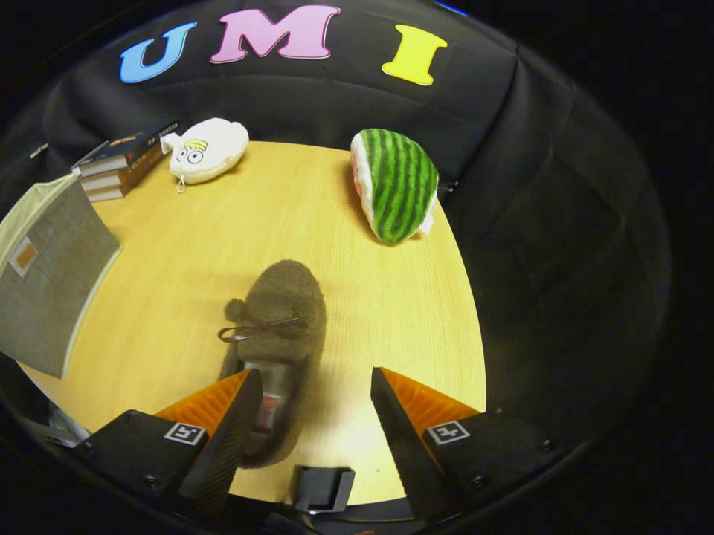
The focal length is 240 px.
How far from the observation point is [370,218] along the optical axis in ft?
1.176

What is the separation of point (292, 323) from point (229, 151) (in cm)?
40.1

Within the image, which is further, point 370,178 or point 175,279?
point 370,178

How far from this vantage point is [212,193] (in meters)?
0.375

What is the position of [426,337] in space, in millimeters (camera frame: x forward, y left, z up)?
(286, -89, -99)

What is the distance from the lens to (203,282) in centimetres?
26.2

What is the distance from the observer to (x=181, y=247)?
0.286 m

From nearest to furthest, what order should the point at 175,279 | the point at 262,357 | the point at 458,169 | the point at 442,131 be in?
the point at 262,357, the point at 175,279, the point at 442,131, the point at 458,169

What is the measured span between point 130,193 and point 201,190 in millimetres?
189

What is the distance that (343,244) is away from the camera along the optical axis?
358 millimetres

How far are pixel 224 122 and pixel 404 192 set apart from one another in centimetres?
40.7

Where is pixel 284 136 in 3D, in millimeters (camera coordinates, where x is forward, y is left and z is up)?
(630, 206, 472)

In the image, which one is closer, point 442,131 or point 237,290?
point 237,290

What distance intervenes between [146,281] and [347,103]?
713 millimetres

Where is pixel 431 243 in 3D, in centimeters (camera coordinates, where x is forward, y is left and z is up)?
(40.6, -12.8, 4.8)

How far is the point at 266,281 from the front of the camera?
0.221 m

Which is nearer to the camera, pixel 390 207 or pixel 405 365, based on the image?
pixel 405 365

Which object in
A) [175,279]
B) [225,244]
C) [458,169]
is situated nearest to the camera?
[175,279]

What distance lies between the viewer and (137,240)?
0.885ft

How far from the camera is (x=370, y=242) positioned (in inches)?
14.69

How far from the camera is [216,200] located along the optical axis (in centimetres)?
36.5

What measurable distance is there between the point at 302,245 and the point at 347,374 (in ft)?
0.683

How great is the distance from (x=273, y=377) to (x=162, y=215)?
37.4 centimetres
